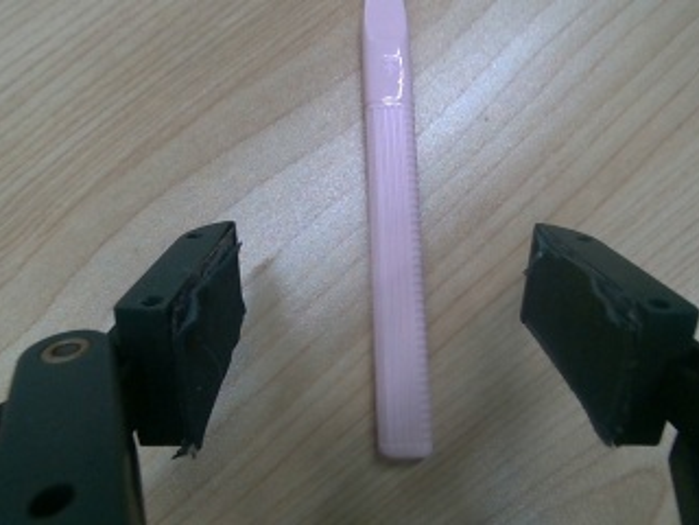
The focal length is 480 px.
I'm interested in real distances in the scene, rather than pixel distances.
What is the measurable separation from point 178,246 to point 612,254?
7.8cm

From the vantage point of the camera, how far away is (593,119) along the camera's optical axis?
0.124 meters

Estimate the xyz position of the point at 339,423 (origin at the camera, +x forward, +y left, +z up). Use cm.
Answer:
(11.4, 0.2, -3.9)

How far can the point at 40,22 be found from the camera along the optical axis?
0.423 feet

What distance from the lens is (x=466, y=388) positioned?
115 mm

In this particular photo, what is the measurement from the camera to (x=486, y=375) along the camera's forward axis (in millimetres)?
116

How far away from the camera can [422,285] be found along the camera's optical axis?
11.7 centimetres

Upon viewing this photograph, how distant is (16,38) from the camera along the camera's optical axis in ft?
0.421

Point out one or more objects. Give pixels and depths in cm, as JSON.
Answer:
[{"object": "handle", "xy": [398, 272], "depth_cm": 11.5}]

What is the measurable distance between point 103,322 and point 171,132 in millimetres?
51

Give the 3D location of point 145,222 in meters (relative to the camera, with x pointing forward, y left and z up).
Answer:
(0.121, 0.052, 0.010)

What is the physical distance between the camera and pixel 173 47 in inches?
5.03

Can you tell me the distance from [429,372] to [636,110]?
0.089m

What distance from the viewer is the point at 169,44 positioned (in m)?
0.128
